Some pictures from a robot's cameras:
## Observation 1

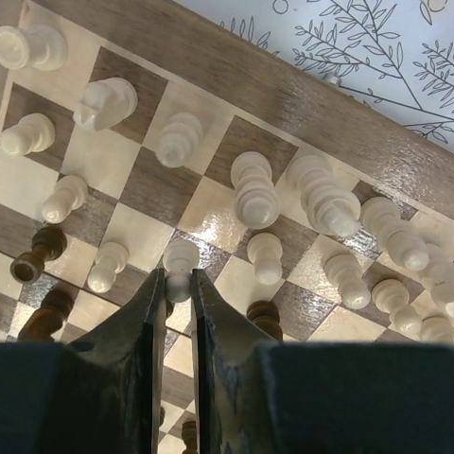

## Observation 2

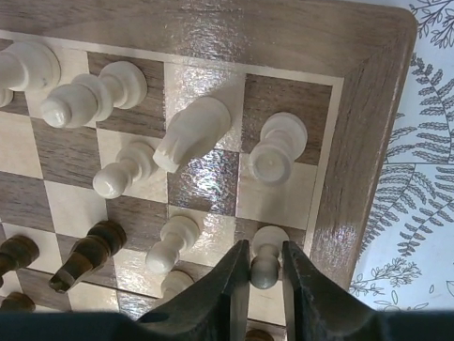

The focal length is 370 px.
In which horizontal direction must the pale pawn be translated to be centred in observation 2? Right
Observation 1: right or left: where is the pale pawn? Right
